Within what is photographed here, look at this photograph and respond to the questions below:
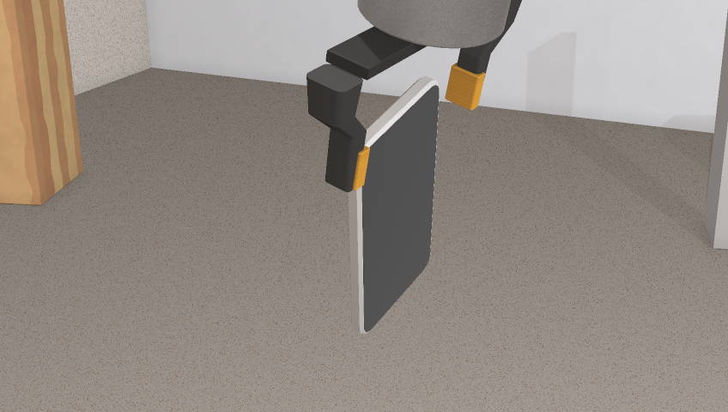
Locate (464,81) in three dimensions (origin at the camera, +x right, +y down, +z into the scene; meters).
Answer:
(0.052, -0.064, 0.544)

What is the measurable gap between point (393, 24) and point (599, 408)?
1.43 meters

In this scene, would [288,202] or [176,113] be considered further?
[176,113]

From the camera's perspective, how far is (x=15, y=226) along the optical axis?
2.56 metres

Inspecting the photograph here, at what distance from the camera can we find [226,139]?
3.18 m

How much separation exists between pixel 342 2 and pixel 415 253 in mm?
3078

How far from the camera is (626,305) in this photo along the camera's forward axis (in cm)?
211.9

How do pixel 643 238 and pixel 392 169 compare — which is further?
pixel 643 238

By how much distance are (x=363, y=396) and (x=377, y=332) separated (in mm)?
230

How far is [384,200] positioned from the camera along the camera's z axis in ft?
1.70

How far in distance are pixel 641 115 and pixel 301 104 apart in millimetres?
1093

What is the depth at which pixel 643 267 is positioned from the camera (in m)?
2.29

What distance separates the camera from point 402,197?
534 millimetres

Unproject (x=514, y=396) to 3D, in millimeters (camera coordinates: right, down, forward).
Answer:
(256, 325, 1807)

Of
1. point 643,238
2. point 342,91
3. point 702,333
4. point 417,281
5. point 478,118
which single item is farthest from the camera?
point 478,118

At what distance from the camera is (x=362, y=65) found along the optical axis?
432 mm

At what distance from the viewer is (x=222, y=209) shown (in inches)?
103.89

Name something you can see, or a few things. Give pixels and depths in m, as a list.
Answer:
- phone [393, 204]: 0.529 m
